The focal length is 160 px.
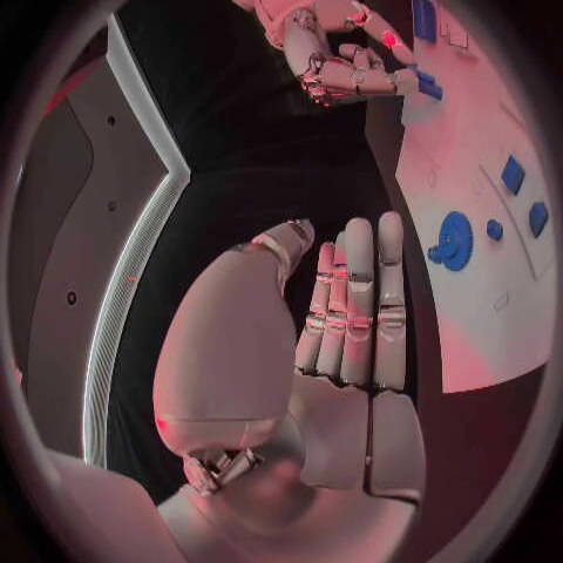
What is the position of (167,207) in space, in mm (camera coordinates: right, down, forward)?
(-1206, -619, 1331)

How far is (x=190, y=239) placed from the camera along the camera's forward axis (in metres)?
1.072

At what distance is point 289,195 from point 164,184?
1445 millimetres

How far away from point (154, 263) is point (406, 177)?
1688mm

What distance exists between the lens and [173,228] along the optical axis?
1.235 meters

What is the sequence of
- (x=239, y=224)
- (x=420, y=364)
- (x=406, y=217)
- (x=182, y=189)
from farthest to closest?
(x=182, y=189) → (x=239, y=224) → (x=406, y=217) → (x=420, y=364)

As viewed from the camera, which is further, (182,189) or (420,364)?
(182,189)

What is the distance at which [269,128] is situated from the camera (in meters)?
0.996

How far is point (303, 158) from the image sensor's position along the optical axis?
3.156ft

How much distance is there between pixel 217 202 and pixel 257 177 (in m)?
0.348

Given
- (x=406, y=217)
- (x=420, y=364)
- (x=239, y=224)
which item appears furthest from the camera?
(x=239, y=224)

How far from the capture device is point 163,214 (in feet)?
4.276

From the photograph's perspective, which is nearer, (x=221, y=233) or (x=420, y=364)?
(x=420, y=364)

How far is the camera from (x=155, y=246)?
1245mm

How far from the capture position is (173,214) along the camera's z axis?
1.347 m

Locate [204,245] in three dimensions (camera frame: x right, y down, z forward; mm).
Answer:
(-530, -193, 989)

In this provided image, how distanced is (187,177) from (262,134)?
3.424 feet

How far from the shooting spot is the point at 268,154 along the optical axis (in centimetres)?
110.7

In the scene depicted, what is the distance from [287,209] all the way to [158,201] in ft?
4.651

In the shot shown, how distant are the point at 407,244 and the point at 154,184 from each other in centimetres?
204.8

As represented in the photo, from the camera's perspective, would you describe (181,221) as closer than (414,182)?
No

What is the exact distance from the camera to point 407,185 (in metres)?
0.261

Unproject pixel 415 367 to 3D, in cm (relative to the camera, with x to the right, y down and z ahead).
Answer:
(25.3, 13.2, 22.4)
